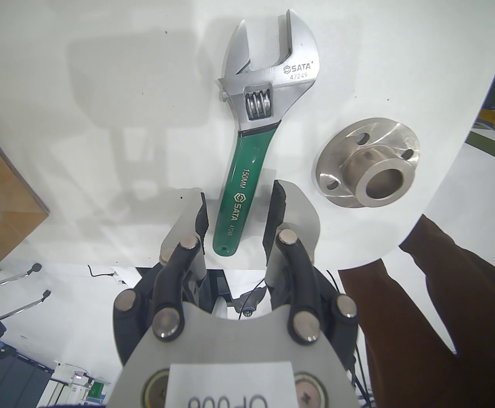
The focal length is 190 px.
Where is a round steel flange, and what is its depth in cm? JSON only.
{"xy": [391, 133], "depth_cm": 9.0}
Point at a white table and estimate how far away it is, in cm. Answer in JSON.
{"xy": [115, 115], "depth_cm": 10.2}
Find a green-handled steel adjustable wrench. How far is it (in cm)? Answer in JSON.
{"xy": [254, 135], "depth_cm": 9.6}
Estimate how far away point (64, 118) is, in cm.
10.4
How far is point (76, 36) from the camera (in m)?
0.08
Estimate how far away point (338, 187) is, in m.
0.11
